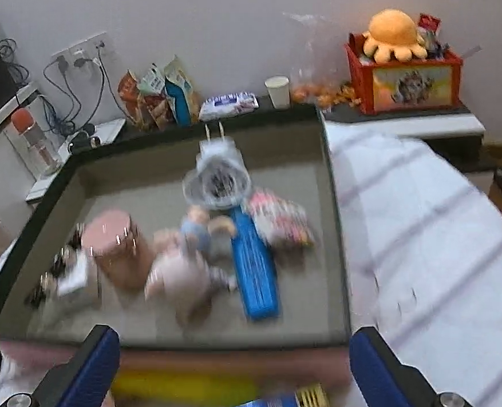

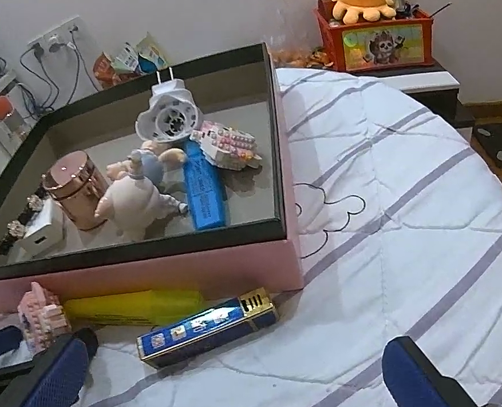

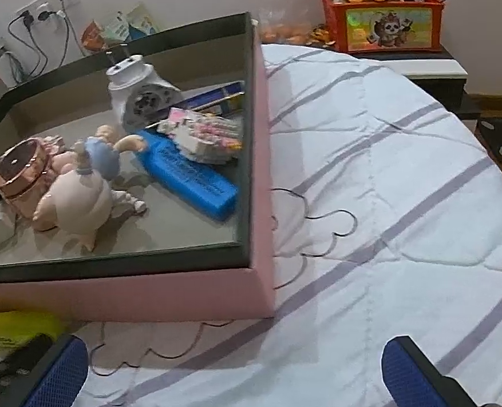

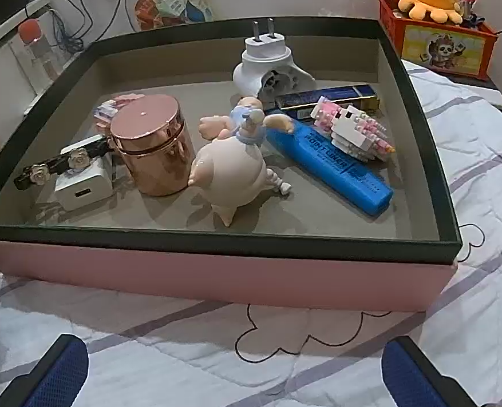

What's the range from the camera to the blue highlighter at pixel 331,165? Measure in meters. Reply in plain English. By my estimate, the blue highlighter at pixel 331,165 is 0.214 metres from the camera.
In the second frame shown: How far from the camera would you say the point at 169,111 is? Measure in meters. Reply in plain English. Measured from the camera, the point at 169,111 is 0.304 metres away.
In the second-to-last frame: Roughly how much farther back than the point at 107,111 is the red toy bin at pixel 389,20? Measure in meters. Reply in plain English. How much farther the red toy bin at pixel 389,20 is than the point at 107,111 from the camera: 0.502 metres.
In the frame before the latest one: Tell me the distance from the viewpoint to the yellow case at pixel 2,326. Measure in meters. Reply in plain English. The range from the camera to the yellow case at pixel 2,326 is 0.163 metres.
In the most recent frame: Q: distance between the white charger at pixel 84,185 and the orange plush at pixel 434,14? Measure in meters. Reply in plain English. The orange plush at pixel 434,14 lies at a distance from the white charger at pixel 84,185 of about 0.961 metres.
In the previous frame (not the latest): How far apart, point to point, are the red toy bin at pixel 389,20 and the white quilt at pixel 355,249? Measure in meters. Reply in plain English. From the red toy bin at pixel 389,20 to the white quilt at pixel 355,249 it is 0.896 metres.
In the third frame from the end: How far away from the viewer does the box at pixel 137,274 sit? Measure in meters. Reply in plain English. Looking through the camera, the box at pixel 137,274 is about 0.191 metres away.
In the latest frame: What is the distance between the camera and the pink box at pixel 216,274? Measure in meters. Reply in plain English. The pink box at pixel 216,274 has a depth from the camera of 0.158 metres.
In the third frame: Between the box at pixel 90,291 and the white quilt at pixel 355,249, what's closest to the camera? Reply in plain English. Of the box at pixel 90,291 and the white quilt at pixel 355,249, the lower depth value goes to the box.
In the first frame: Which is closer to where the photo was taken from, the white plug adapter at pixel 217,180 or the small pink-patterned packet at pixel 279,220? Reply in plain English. Measured from the camera, the closer of the white plug adapter at pixel 217,180 and the small pink-patterned packet at pixel 279,220 is the small pink-patterned packet.
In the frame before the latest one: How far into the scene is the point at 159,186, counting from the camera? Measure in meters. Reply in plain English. The estimated depth of the point at 159,186 from the camera is 0.231 metres.
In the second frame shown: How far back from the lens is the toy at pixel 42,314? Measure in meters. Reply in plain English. The distance from the camera to the toy at pixel 42,314 is 0.181 metres.
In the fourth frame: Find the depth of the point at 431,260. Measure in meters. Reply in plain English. Seen from the camera, the point at 431,260 lies at a depth of 0.132 metres.
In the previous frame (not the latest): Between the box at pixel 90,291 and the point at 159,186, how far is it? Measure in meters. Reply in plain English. From the point at 159,186 to the box at pixel 90,291 it is 0.100 metres.
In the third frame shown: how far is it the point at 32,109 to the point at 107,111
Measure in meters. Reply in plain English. The direct distance between the point at 32,109 and the point at 107,111 works out to 0.100 metres.
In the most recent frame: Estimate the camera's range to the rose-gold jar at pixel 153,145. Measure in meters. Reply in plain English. The distance between the camera and the rose-gold jar at pixel 153,145 comes out to 0.200 metres.
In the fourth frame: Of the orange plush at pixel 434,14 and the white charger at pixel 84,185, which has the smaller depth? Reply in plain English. In the depth comparison of the orange plush at pixel 434,14 and the white charger at pixel 84,185, the closer one is the white charger.
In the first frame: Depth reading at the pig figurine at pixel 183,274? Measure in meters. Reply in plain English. The distance between the camera and the pig figurine at pixel 183,274 comes out to 0.220 metres.
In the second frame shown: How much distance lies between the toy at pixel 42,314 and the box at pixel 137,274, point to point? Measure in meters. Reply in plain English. The Euclidean distance from the toy at pixel 42,314 to the box at pixel 137,274 measures 0.068 metres.
